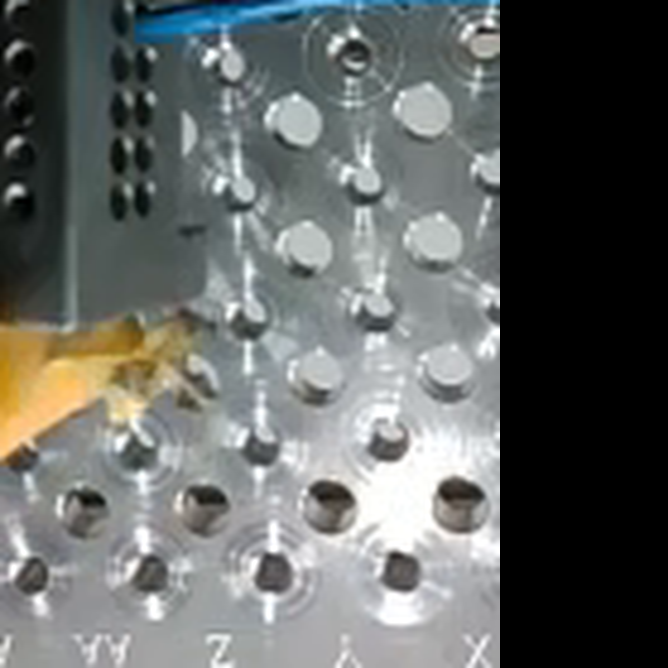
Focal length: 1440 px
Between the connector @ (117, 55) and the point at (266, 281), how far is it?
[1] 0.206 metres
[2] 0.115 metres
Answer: [2] 0.115 metres
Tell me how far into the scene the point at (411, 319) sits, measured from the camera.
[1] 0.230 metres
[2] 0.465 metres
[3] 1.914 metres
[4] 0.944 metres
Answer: [1] 0.230 metres
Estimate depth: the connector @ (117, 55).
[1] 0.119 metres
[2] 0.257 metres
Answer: [1] 0.119 metres
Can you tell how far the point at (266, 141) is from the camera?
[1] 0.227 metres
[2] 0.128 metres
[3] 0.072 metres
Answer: [1] 0.227 metres
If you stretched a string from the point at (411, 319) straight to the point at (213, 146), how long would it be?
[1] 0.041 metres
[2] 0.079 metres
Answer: [1] 0.041 metres
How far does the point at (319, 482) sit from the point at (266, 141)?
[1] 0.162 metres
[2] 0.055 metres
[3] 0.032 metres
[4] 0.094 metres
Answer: [2] 0.055 metres
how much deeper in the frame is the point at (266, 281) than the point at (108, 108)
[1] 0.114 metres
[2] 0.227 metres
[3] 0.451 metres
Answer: [1] 0.114 metres
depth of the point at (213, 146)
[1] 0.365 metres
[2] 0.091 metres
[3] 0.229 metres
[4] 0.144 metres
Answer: [3] 0.229 metres
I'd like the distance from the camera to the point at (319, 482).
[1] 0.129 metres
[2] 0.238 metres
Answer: [2] 0.238 metres
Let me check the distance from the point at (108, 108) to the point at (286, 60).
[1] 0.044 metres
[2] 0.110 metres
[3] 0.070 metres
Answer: [2] 0.110 metres
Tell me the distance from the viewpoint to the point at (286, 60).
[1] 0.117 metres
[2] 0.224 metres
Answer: [2] 0.224 metres
